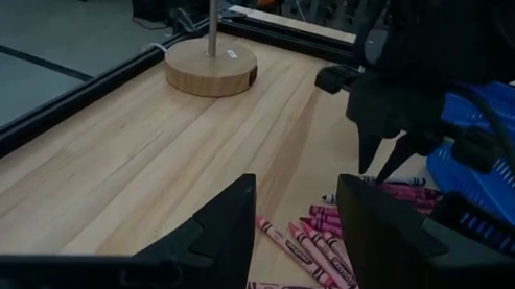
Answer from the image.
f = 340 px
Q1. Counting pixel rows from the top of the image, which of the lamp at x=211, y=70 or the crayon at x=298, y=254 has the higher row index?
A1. The crayon.

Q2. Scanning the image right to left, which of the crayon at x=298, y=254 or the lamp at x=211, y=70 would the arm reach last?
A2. The lamp.

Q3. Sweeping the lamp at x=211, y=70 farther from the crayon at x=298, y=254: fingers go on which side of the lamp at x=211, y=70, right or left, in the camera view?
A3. Right.

